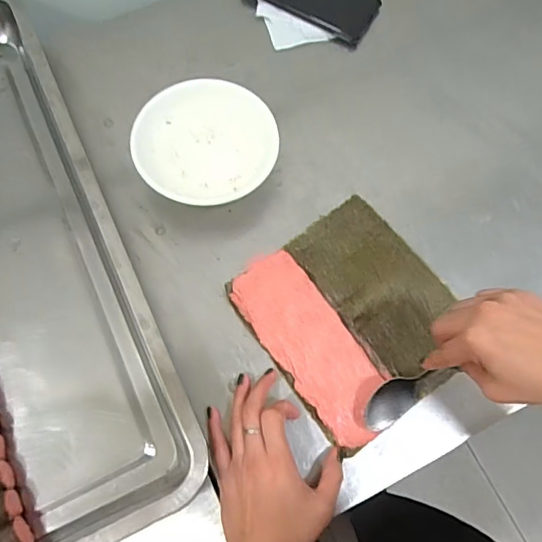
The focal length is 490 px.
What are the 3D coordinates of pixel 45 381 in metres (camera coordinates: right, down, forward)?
(-0.209, 0.102, 0.456)

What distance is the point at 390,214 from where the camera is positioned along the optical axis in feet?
1.720

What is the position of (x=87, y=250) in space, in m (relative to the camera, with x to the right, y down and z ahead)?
(-0.185, -0.021, 0.495)

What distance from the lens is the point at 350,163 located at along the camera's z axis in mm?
547

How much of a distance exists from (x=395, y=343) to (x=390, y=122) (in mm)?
260

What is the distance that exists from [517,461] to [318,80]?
1.085 metres

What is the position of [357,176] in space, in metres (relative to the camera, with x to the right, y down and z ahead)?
(0.095, -0.104, 0.541)

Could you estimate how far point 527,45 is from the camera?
0.611 m

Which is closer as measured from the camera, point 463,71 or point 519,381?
point 519,381

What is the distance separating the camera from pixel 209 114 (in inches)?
20.48

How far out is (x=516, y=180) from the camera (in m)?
0.548

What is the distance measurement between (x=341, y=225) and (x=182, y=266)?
0.561ft

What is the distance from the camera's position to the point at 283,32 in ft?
1.958

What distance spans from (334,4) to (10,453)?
1.998 ft

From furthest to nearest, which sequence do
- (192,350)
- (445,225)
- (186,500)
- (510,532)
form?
(510,532), (445,225), (192,350), (186,500)

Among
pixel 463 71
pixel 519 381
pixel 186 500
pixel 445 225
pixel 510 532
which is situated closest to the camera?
pixel 519 381

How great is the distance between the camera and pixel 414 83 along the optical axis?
588 millimetres

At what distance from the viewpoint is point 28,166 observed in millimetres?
527

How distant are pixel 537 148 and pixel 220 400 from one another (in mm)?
455

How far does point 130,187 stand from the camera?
1.736 feet

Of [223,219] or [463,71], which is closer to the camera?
[223,219]

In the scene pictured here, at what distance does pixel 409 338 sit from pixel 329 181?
189 mm

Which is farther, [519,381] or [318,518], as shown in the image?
[318,518]
